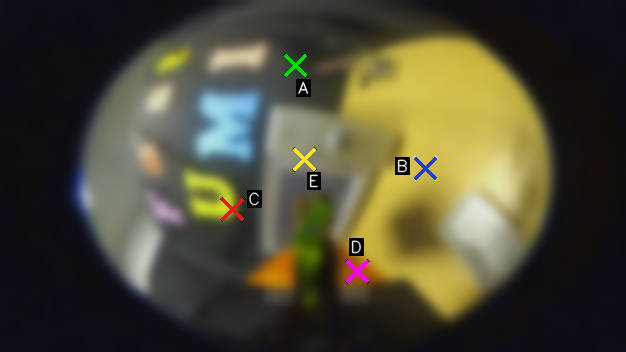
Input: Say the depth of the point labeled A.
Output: About 504 mm.
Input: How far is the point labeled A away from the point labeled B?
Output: About 674 mm.
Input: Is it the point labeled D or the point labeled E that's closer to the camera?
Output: The point labeled D.
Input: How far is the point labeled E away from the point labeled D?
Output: About 217 mm.
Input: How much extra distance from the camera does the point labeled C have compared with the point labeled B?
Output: About 560 mm.
